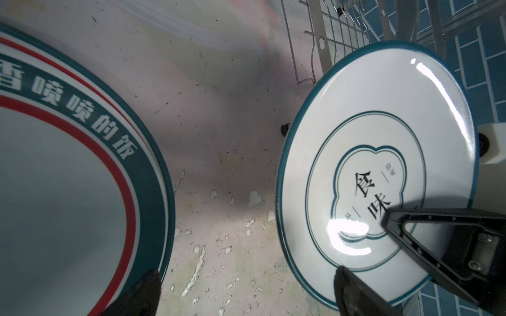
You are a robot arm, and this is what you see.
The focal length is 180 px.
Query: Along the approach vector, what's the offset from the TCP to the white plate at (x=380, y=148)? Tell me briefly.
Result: Something like 7 centimetres.
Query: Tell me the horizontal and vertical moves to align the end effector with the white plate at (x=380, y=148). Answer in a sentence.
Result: The offset is 10 centimetres to the right and 4 centimetres up.
